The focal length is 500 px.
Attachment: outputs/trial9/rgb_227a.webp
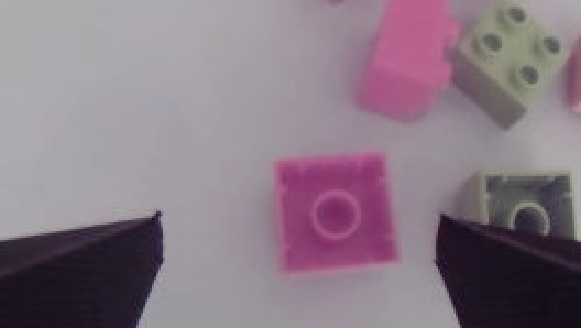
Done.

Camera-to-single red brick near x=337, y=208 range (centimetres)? 13.8
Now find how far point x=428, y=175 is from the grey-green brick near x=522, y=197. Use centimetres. 3.2
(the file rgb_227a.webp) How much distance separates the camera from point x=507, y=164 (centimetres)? 16.0
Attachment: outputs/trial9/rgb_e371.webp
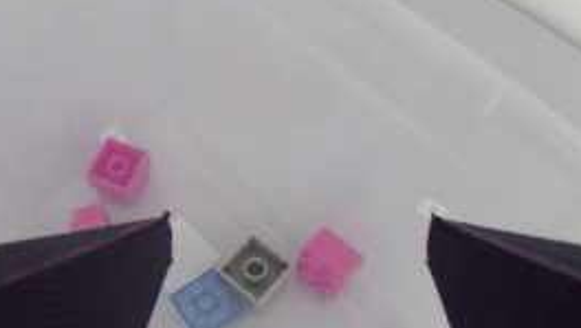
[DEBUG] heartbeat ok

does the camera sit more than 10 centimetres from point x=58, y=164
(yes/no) Yes
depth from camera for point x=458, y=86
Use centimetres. 18.2
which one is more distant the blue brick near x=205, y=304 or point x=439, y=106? blue brick near x=205, y=304
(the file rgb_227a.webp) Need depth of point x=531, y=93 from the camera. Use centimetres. 14.6
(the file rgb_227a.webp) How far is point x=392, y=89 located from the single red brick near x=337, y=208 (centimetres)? 3.9
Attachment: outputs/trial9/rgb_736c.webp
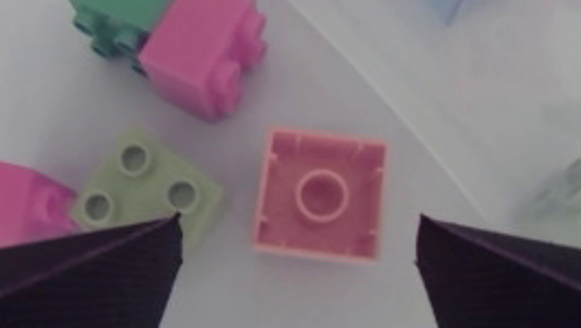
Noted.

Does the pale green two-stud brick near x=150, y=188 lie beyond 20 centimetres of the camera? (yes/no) No
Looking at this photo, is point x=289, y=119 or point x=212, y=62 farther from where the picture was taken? point x=289, y=119
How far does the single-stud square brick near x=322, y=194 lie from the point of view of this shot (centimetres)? 12.9
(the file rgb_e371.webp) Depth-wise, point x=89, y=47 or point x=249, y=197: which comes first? point x=89, y=47
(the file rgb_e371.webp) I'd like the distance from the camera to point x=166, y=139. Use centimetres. 35.1
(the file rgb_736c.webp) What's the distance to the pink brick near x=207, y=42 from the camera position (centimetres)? 12.5
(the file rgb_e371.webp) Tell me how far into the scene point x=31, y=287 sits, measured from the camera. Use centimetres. 5.6
